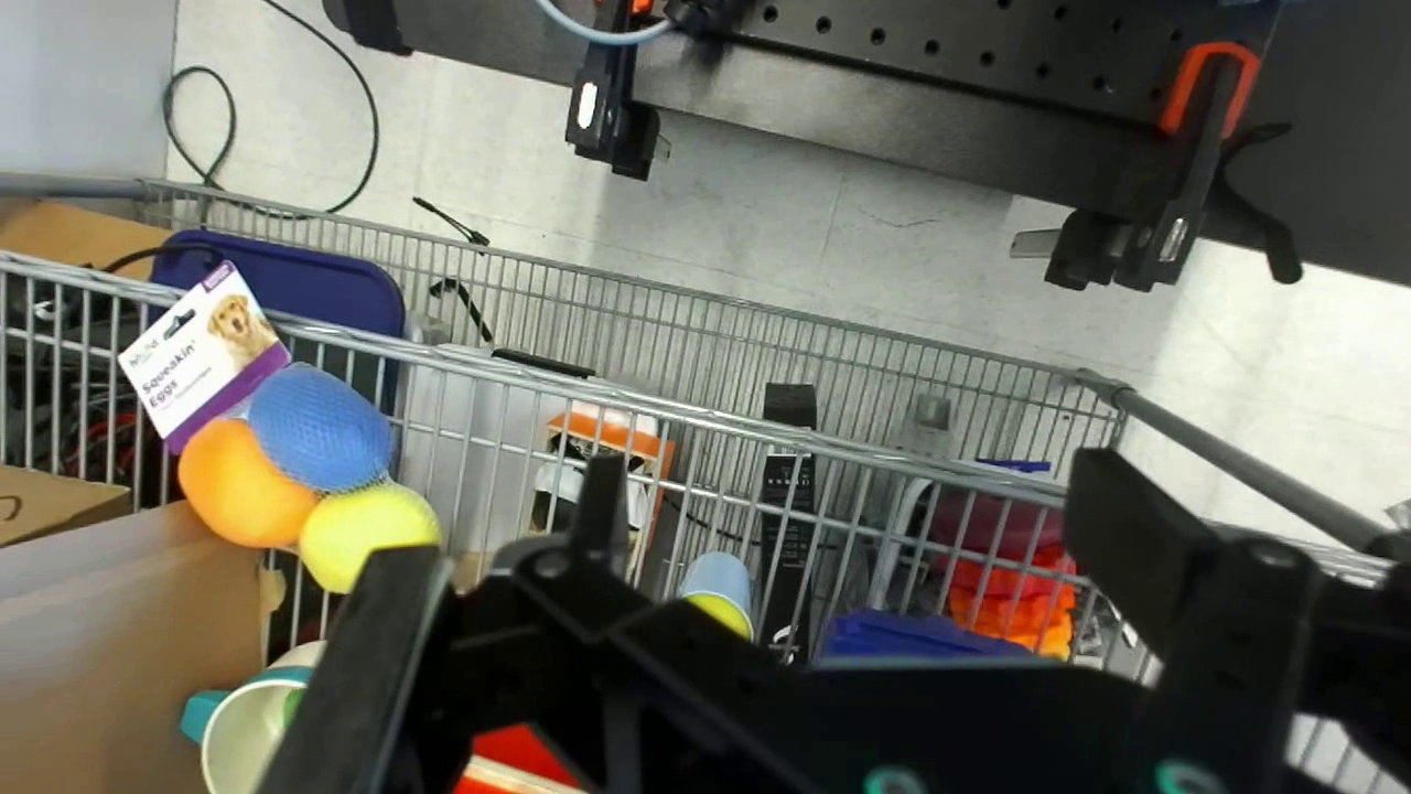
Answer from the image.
Q1. Is the blue egg near x=321, y=428 too wide for the robot's fingers, which open to 2 cm?
(1) Yes
(2) No
A1. 1

Q2. In this photo, which way must the blue egg near x=321, y=428 travel vertically to reach the cup: up or down?
(1) down
(2) up
A2. 1

Q3. Looking at the picture, is the orange egg near x=251, y=503 down or up from the cup? Just say which.
(1) down
(2) up
A3. 2

